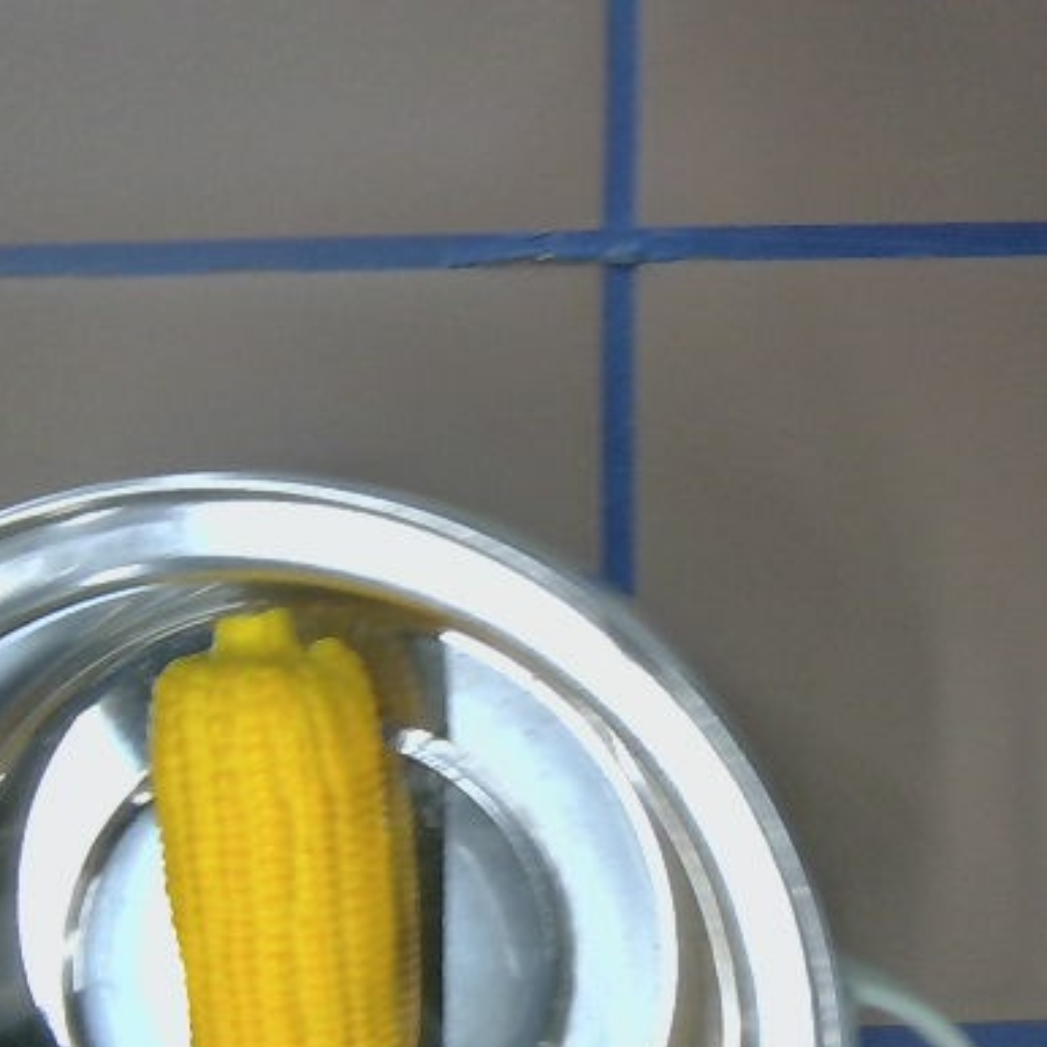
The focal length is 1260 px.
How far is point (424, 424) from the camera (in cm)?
36.5
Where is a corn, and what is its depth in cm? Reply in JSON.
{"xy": [288, 926], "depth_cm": 29.7}
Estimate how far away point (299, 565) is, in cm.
25.1
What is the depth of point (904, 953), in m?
0.382
